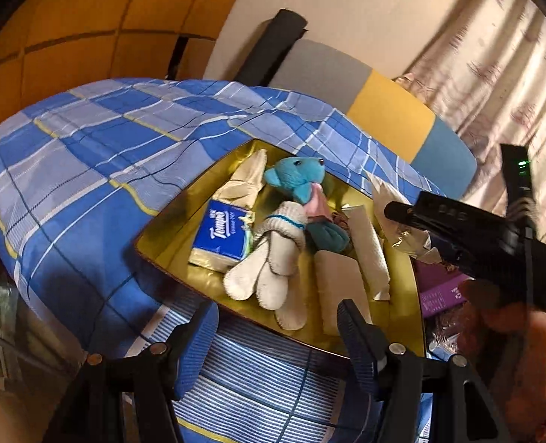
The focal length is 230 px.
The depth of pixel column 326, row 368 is 16.3 centimeters.
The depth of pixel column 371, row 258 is 27.2 centimeters.
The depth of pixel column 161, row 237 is 18.9 centimeters.
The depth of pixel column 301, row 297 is 21.0 centimeters.
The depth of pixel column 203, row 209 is 25.9 centimeters.
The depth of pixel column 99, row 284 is 15.0 centimeters.
